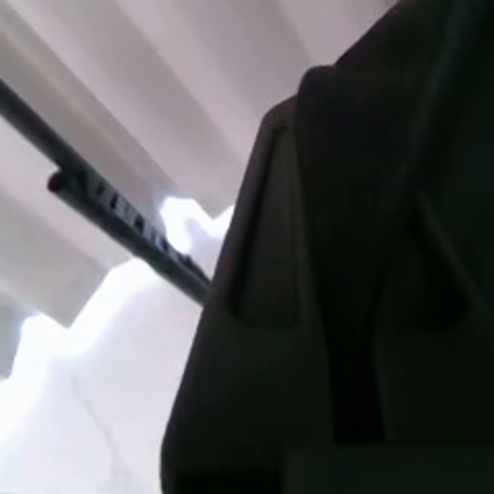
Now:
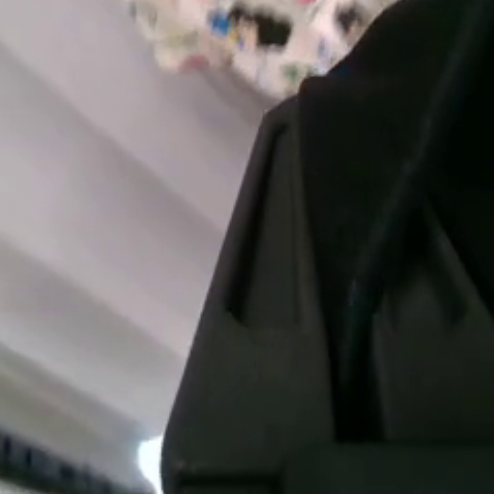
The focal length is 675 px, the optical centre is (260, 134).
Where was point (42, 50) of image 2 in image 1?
out of view
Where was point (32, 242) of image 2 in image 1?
[132, 4]
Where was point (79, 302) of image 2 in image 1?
[158, 71]
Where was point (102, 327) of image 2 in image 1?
[171, 100]
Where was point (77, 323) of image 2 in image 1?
[150, 89]
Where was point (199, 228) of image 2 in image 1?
[286, 38]
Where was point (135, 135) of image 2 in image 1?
out of view
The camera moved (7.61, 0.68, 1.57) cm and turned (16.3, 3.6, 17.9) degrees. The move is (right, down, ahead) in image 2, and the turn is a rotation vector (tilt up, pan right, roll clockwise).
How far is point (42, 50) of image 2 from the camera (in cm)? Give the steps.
Same point in image 1: out of view, so can't triangulate
Estimated depth ≈ 90.4 cm
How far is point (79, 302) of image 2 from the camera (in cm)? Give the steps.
Same point in image 1: (158, 71)
Lens distortion: small
Without the rotation = (158, 71) rotated by (-16.3, -3.6, -17.9) degrees = (128, 305)
Shift in x = 128 − 79 = 49 px
Pixels from centre = 128 − 260 = -132 px
Depth = (focal length × move right − pixels from centre × move ahead) / shift = (675 × 7.61 − (-132) × 1.57) / 49 = (5136.75 − (-207.24)) / 49 = 5343.99 / 49 = 109.1 cm
